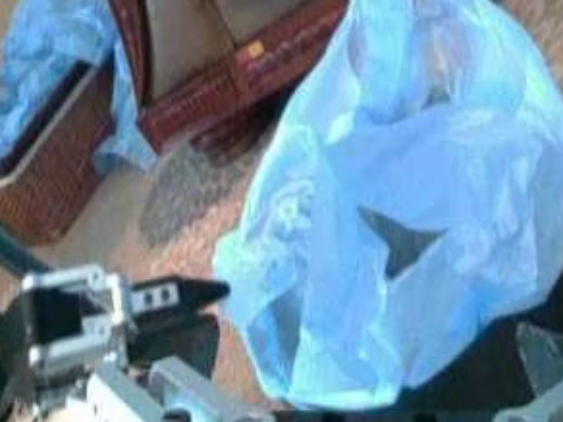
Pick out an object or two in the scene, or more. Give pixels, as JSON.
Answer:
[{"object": "bag", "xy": [413, 185]}]

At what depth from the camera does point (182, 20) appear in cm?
112.6

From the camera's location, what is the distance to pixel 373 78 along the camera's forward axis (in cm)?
46.1

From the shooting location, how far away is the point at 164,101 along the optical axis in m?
1.227

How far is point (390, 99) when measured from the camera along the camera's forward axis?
0.452 m

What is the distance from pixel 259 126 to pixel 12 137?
0.711 meters

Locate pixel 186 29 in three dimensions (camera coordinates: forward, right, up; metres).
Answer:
(1.135, -0.170, 0.246)

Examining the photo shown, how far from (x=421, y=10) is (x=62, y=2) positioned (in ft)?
4.790

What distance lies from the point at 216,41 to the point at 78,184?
0.702 m

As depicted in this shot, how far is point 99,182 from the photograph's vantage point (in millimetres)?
1711

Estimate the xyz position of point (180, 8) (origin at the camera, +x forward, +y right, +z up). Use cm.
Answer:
(111.3, -17.8, 27.0)

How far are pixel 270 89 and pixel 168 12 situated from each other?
20.9 cm

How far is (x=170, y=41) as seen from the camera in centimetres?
115.8

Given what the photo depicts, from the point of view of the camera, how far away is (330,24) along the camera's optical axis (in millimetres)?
1036

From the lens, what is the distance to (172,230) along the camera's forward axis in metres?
1.284
